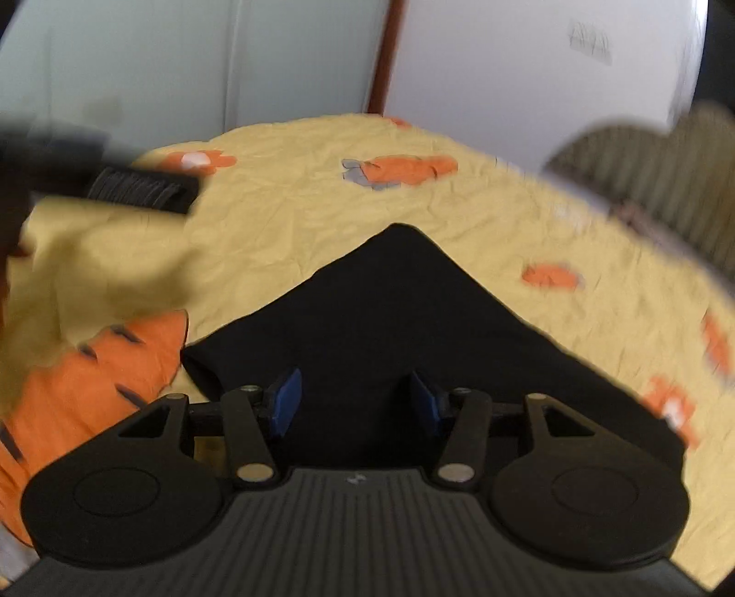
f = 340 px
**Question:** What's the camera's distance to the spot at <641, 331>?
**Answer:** 11.0in or so.

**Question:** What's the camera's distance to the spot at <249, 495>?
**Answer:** 2.0in or so.

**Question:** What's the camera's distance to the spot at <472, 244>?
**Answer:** 13.1in or so.

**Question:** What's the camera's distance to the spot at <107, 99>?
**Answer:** 15.0in or so.

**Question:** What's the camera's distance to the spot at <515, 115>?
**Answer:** 40.0in or so.

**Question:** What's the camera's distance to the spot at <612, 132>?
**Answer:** 32.8in or so.

